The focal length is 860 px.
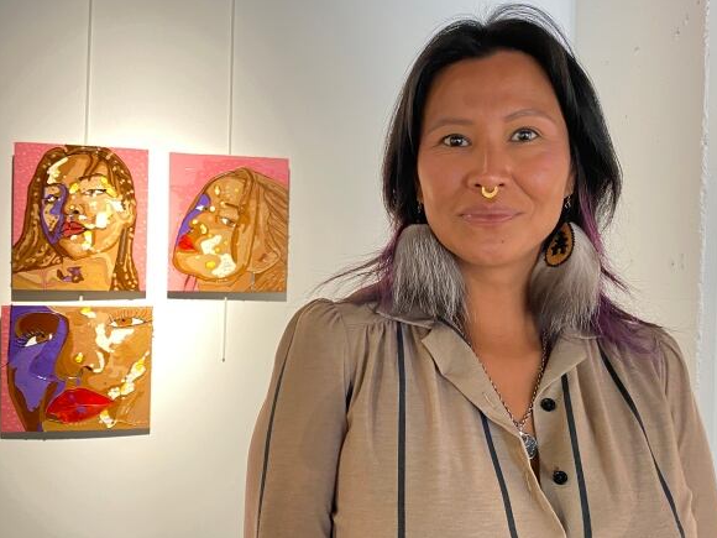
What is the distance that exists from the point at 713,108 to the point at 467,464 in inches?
58.1

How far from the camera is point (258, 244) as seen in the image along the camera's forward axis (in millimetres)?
2711

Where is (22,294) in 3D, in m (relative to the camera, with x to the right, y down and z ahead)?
(-0.97, 0.08, 2.48)

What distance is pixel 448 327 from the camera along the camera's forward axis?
128cm

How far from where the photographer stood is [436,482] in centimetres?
114

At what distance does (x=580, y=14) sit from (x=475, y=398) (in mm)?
2029

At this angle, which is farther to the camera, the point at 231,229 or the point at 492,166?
the point at 231,229

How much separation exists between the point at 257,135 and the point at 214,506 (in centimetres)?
117

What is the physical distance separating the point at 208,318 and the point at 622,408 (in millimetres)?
1628

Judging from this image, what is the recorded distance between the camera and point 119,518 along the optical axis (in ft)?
8.46

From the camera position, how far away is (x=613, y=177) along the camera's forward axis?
139cm

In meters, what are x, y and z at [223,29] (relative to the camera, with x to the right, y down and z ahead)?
(-0.42, -0.75, 2.70)

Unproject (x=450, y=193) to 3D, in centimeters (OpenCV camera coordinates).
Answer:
(14, -11, 127)

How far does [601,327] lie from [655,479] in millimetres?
253

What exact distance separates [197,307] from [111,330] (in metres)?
0.27

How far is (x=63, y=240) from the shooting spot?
2.50m

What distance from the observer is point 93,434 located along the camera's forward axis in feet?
8.39

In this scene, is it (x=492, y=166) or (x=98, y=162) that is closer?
(x=492, y=166)

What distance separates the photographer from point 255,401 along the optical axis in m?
2.73

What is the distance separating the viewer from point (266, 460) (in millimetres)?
1192

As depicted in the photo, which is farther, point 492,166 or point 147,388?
point 147,388
